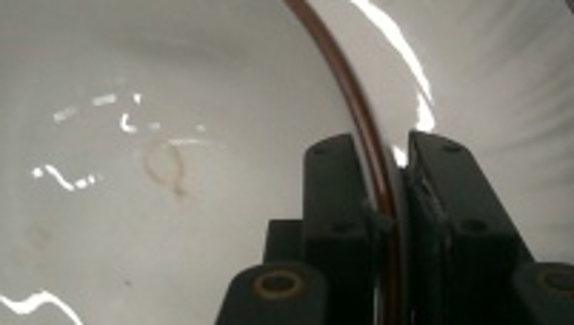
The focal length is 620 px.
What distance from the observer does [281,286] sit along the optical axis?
73 millimetres

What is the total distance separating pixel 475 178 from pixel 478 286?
0.74 inches

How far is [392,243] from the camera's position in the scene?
82 mm

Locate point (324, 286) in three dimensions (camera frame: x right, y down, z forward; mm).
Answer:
(4, 14, 71)

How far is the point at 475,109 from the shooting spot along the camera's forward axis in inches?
5.59

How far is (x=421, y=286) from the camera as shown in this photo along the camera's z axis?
0.275 ft

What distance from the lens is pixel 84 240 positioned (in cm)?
15.9

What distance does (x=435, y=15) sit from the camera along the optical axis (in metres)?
0.147

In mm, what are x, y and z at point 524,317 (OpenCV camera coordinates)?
(25, 17, 65)

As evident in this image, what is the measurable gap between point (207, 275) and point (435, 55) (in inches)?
3.05

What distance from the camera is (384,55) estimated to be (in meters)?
0.153

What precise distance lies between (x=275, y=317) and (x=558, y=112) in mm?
88

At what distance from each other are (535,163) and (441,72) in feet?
0.104

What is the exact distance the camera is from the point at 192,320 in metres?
0.155

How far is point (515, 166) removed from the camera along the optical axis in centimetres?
13.5

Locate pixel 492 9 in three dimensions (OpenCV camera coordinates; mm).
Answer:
(46, -34, 136)
